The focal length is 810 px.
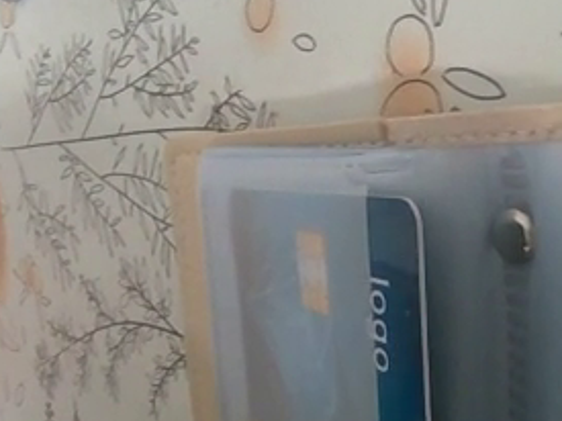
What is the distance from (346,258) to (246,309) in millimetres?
35

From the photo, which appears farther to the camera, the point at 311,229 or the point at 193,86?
the point at 193,86

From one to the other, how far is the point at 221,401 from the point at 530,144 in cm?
8.9

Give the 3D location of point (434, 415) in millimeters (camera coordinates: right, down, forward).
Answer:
(21, 28, 107)

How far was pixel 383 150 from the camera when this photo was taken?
11.7 centimetres

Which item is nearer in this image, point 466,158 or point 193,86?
point 466,158

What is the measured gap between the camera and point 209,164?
0.532ft

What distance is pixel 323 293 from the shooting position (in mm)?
123

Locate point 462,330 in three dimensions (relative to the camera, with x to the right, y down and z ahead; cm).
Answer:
(2.4, 1.6, 10.3)

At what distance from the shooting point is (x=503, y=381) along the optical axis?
98 mm

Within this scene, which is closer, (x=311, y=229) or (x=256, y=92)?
(x=311, y=229)

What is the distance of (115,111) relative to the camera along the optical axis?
0.656 feet

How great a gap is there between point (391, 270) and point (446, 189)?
0.043 feet

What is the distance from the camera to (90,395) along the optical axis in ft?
0.76

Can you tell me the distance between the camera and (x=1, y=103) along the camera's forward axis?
0.27 m

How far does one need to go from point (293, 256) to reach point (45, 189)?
0.429ft

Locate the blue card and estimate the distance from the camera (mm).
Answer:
(354, 370), 117 mm

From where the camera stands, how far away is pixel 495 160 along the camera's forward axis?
9.9 cm
